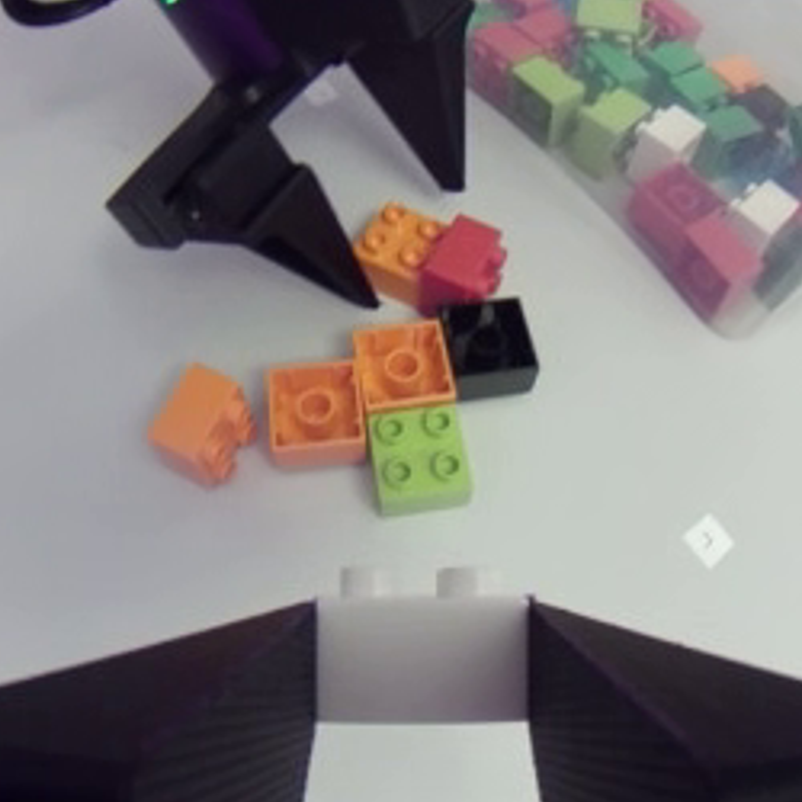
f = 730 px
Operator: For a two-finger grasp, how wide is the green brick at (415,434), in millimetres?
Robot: 32
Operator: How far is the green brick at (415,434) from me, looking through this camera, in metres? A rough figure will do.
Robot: 0.25
